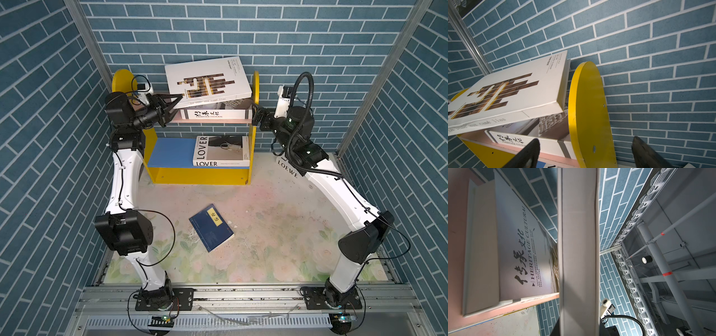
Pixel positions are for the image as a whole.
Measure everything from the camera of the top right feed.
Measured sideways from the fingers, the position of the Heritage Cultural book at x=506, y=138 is 18.2cm left.
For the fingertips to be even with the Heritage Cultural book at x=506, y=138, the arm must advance 8.7cm.
